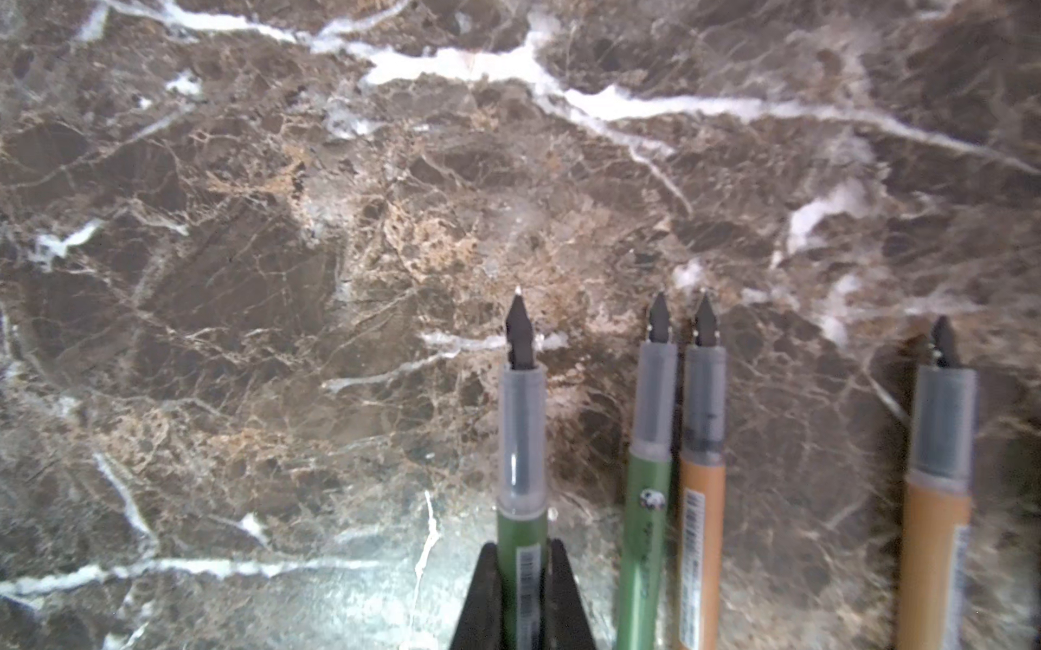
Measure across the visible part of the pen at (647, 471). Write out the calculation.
Real size ≈ 1.1 cm
Opposite edges: (628, 470), (670, 474)
Size in pixels = √((670 - 628)² + (474 - 470)²) = 42 px
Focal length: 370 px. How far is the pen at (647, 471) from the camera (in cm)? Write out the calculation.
Distance = focal length · real size / size in pixels = 370 · 1.1 / 42 = 9.7 cm
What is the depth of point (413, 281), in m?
0.12
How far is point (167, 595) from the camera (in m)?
0.13
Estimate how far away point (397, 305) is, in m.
0.12
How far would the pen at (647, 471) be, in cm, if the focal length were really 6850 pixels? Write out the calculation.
Distance = focal length · real size / size in pixels = 6850 · 1.1 / 42 = 179.4 cm
